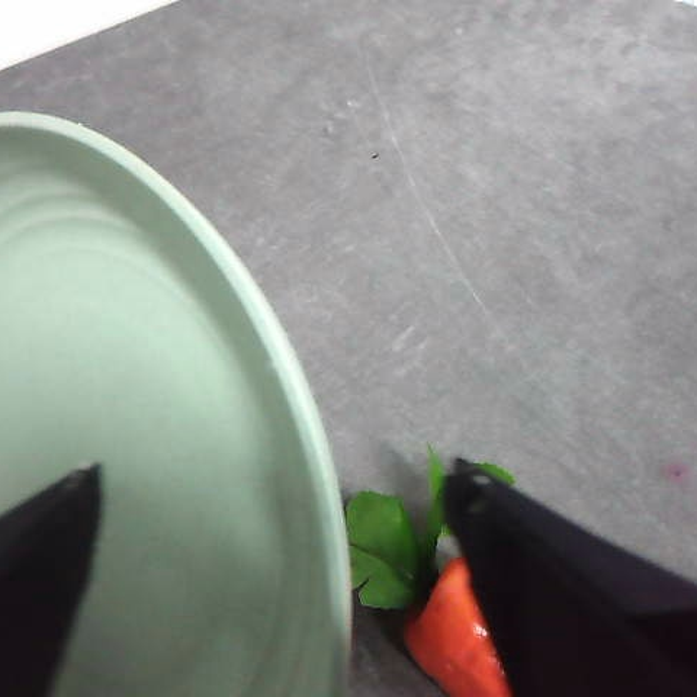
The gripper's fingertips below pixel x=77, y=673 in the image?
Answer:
No.
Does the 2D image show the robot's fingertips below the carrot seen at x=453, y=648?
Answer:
No.
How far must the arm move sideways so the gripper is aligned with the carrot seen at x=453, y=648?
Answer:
The lateral shift required before the jaws line up with the carrot seen at x=453, y=648 is 0.058 meters to the right.
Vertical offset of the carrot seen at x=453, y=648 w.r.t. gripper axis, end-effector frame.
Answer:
In the end effector's frame, the carrot seen at x=453, y=648's up/down displacement from the approach line is 0.095 meters down.
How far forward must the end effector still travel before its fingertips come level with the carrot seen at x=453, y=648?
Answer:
To be level with the carrot seen at x=453, y=648, the gripper must still advance 0.053 meters.
